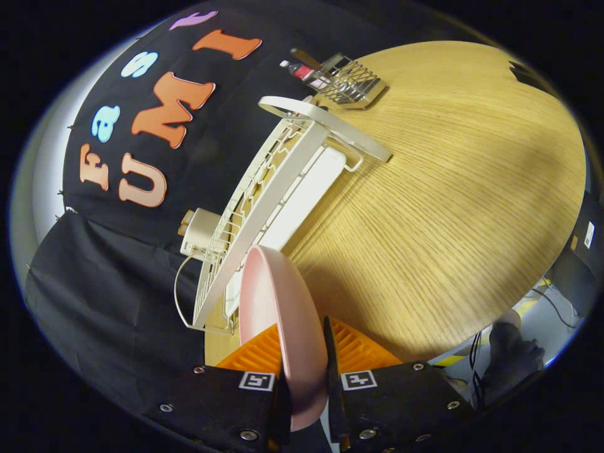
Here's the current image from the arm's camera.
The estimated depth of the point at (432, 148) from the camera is 12.9 centimeters.
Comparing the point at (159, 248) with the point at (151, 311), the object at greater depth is the point at (159, 248).
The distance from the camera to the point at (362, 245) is 15.2 centimeters.
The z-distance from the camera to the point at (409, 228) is 12.2 centimeters.
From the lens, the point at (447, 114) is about 12.4 centimeters away.
